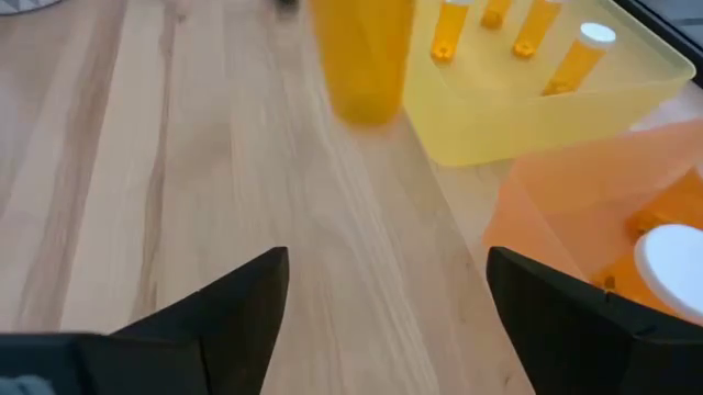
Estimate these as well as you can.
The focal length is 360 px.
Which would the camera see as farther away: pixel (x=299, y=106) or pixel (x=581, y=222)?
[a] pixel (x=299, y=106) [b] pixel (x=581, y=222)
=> a
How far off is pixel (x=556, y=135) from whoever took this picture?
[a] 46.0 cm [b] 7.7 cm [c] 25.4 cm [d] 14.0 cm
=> c
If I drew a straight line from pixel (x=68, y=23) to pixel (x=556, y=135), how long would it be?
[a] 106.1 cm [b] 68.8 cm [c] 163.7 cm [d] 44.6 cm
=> d
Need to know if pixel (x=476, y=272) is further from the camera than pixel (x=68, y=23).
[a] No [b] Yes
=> a
